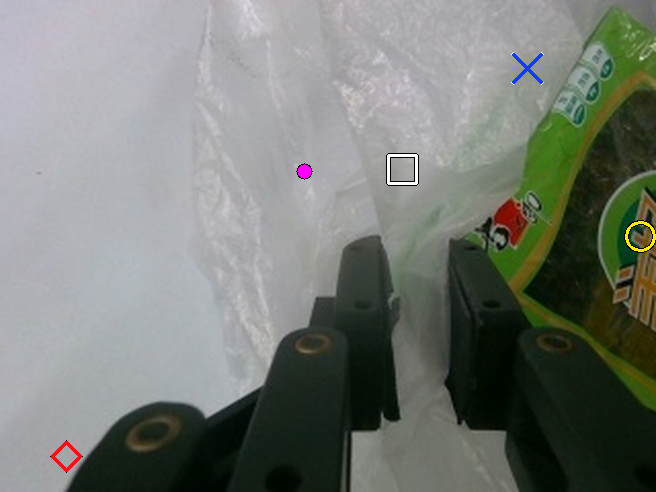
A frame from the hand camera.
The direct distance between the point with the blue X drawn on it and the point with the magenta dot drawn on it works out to 8 cm.
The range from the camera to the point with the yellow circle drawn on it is 11 cm.
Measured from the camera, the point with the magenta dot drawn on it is 13 cm away.
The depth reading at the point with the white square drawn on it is 13 cm.
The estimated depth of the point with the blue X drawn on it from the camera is 13 cm.
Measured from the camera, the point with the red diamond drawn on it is 14 cm away.
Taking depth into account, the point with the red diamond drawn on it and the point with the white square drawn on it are 13 cm apart.
